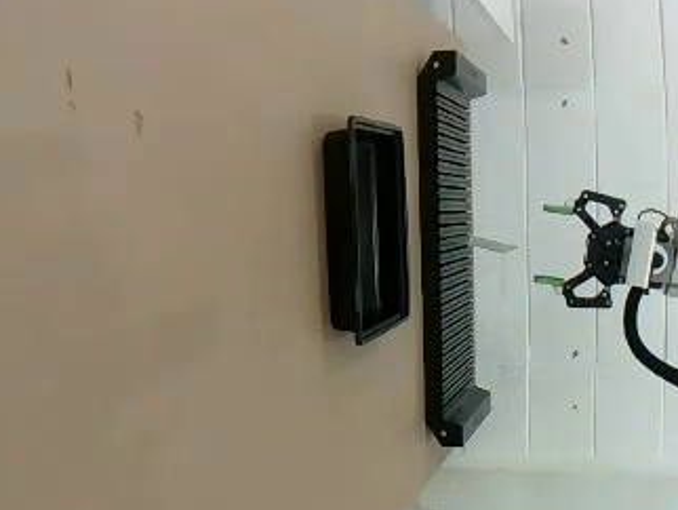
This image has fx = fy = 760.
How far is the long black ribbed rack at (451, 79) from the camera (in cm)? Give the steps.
True size ~ 47.1 cm
Edge pixels: (451, 51), (456, 445)
Apparent size = sqrt((456 - 451)**2 + (445 - 51)**2) = 394 px
Depth = focal length * true size / apparent size = 760 * 47.1 / 394 = 90.9 cm
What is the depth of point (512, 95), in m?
2.008
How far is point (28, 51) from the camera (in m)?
0.282
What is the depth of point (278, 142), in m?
0.524
